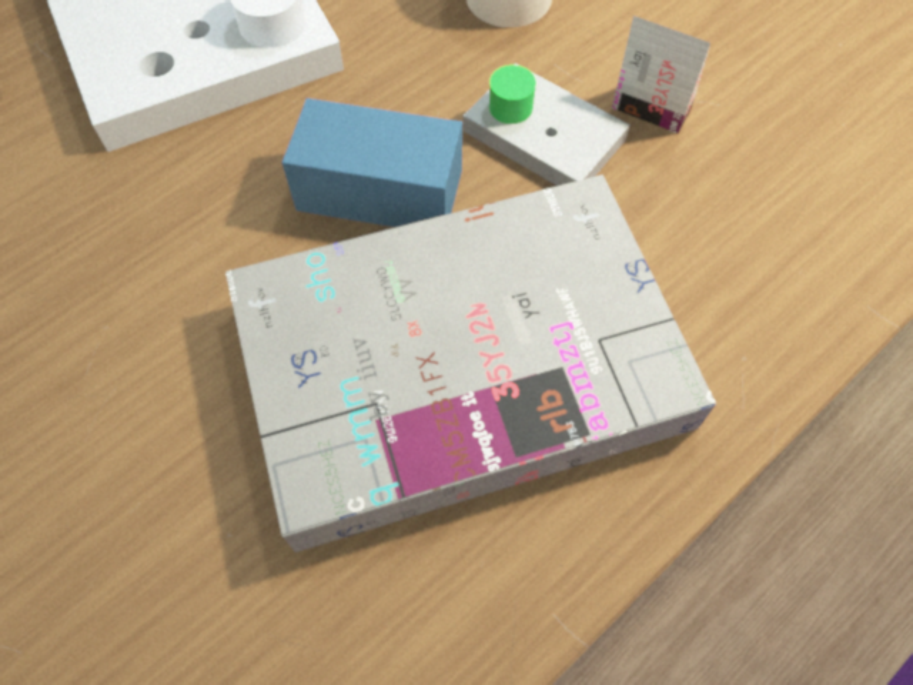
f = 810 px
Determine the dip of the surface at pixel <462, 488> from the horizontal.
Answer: about 89 degrees
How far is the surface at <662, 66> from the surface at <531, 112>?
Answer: about 89mm
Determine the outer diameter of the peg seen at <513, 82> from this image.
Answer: about 31mm
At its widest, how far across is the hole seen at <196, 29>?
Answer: about 19mm
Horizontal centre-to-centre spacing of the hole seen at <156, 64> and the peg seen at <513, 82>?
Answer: about 246mm
